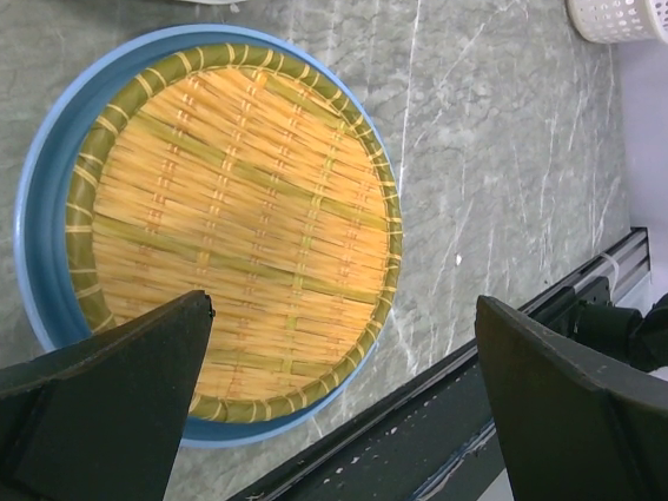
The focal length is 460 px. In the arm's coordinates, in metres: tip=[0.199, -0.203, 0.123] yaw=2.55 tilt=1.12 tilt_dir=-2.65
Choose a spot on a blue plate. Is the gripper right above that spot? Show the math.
Blue plate: pixel (53, 311)
Going straight down, the gripper lands at: (214, 291)
Error right in the picture ≈ -0.065 m
Error up in the picture ≈ -0.005 m
Picture right, in the arm's axes = (cos(yaw), sin(yaw)) = (cos(2.55), sin(2.55)) = (-0.830, 0.558)
Picture up, in the arm's axes = (-sin(yaw), cos(yaw)) = (-0.558, -0.830)
Move = error right · picture right + error up · picture up = -0.065 · (-0.830, 0.558) + (-0.005) · (-0.558, -0.830) = (0.057, -0.032) m
New position = tip + move = (0.199, -0.203) + (0.057, -0.032) = (0.256, -0.235) m
Distance to move = √(0.057² + (-0.032)²) = 0.065 m
Lined up (within 0.02 m)? 0.065 ≥ 0.02, so no
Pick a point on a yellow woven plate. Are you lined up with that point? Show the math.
Yellow woven plate: pixel (232, 178)
Going straight down, the gripper lands at: (214, 291)
Error right in the picture ≈ 0.008 m
Error up in the picture ≈ 0.053 m
Picture right, in the arm's axes = (cos(yaw), sin(yaw)) = (cos(2.55), sin(2.55)) = (-0.830, 0.558)
Picture up, in the arm's axes = (-sin(yaw), cos(yaw)) = (-0.558, -0.830)
Move = error right · picture right + error up · picture up = 0.008 · (-0.830, 0.558) + 0.053 · (-0.558, -0.830) = (-0.036, -0.040) m
New position = tip + move = (0.199, -0.203) + (-0.036, -0.040) = (0.163, -0.243) m
Distance to move = √((-0.036)² + (-0.040)²) = 0.054 m
Lined up (within 0.02 m)? 0.054 ≥ 0.02, so no
